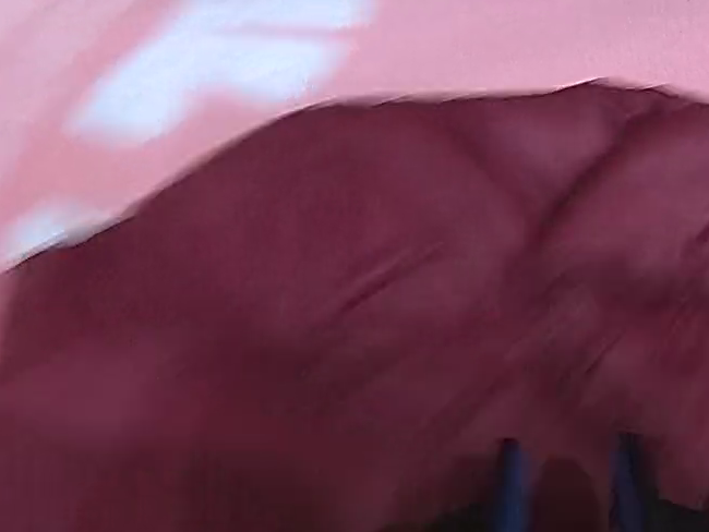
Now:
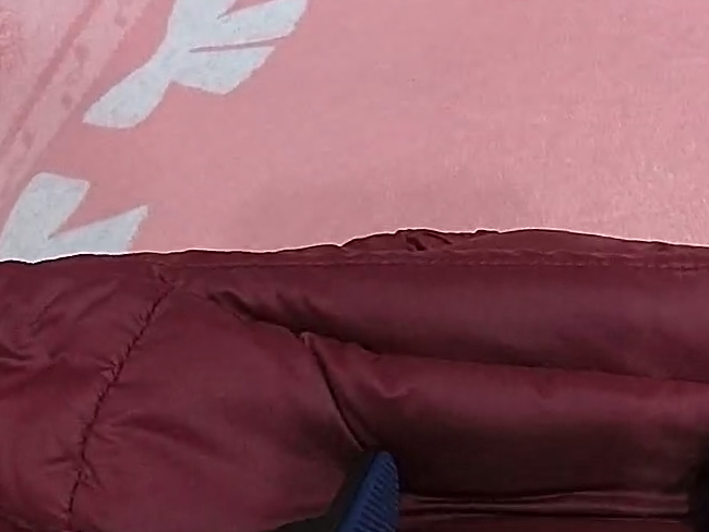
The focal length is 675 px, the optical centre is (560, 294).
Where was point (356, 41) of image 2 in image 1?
out of view
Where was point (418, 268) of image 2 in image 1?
moved
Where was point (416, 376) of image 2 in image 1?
moved
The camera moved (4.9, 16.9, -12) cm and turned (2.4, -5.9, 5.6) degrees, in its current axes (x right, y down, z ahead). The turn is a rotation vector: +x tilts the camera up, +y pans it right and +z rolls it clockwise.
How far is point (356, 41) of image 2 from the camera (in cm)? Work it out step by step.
Same point in image 1: out of view, so can't triangulate
Depth ≈ 26.6 cm
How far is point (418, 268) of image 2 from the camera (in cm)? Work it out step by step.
Same point in image 1: it moved, so can't triangulate
Depth ≈ 12.4 cm
